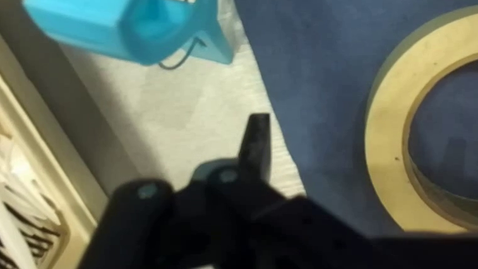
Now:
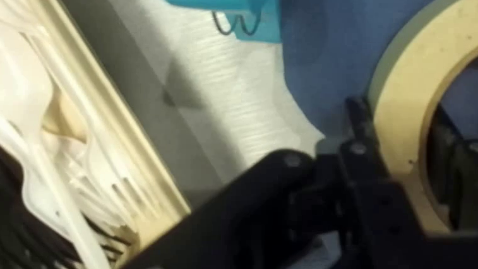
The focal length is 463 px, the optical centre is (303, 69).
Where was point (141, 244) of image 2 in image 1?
[70, 235]
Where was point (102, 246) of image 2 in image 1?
[27, 236]
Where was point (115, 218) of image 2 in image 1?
[39, 211]
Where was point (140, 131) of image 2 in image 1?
[39, 132]
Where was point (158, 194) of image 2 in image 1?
[55, 193]
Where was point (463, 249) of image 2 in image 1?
on the gripper
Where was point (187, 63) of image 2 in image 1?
[106, 66]
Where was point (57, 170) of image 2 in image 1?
out of view
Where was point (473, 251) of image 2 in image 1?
on the gripper
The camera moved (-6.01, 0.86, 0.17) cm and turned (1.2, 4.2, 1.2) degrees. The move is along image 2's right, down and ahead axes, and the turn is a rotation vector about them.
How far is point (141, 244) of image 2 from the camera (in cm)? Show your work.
In image 1: (70, 235)
Lens distortion: small
Corrected for the turn = (70, 235) rotated by (-1.2, -4.2, -1.2) degrees = (28, 259)
Disparity in x = 28 - 141 = -113 px
Pixels from centre = 28 - 303 = -275 px
Depth = (focal length * move right - pixels from centre * move ahead) / disparity = (463 * (-6.01) - (-275) * 0.17) / (-113) = (-2782.63 - (-46.75)) / (-113) = -2735.88 / (-113) = 24.2 cm
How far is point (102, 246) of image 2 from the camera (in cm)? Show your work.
In image 1: (27, 236)
Lens distortion: small
Corrected for the turn = (27, 236) rotated by (-1.2, -4.2, -1.2) degrees = (-20, 262)
Disparity in x = -20 - 102 = -122 px
Pixels from centre = -20 - 303 = -323 px
Depth = (focal length * move right - pixels from centre * move ahead) / disparity = (463 * (-6.01) - (-323) * 0.17) / (-122) = (-2782.63 - (-54.91)) / (-122) = -2727.72 / (-122) = 22.4 cm
